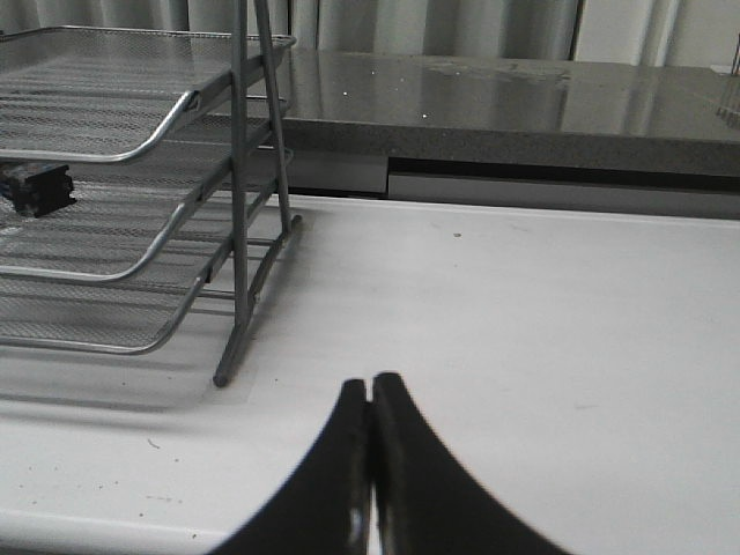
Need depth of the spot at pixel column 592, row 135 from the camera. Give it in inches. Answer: Approx. 25.0 in.
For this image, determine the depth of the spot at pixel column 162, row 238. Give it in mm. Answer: Approx. 322 mm.
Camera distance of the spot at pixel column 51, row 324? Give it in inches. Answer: Approx. 17.1 in.
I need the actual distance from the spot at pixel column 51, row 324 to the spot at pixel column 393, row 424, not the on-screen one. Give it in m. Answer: Approx. 0.422 m.
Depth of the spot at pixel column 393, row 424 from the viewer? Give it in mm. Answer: Approx. 91 mm.
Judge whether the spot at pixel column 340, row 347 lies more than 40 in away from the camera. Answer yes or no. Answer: No.
